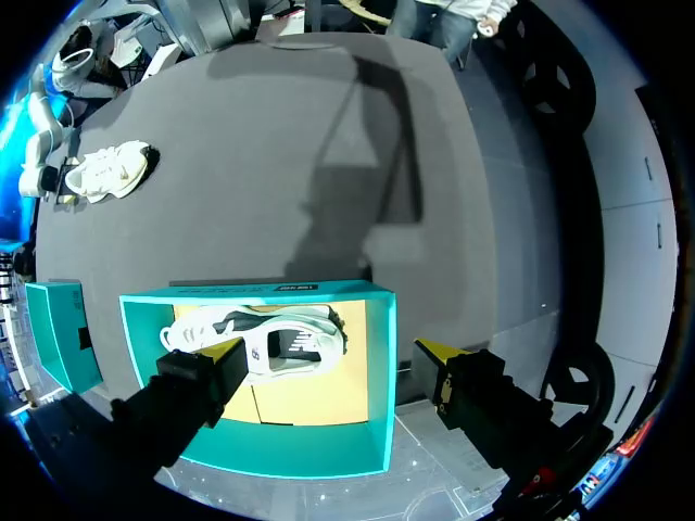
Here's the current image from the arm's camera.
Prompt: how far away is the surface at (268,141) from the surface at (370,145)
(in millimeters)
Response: 185

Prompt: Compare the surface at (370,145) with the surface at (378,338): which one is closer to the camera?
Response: surface at (378,338)

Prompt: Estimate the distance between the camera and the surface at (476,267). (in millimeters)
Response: 390

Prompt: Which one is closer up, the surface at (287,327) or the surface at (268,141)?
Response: surface at (287,327)

